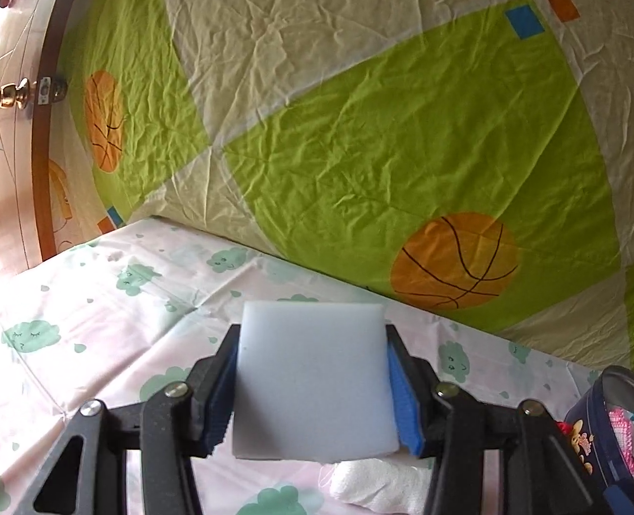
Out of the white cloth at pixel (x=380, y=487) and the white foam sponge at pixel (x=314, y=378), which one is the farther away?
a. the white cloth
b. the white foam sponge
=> a
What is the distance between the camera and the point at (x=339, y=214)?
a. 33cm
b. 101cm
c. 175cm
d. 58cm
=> a
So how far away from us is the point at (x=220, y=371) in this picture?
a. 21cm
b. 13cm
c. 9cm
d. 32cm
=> c
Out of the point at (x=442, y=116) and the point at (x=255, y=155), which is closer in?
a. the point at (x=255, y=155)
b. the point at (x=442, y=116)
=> b
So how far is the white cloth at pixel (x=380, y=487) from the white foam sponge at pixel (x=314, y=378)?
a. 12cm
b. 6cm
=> a
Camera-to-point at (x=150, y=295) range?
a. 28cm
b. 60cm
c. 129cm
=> a
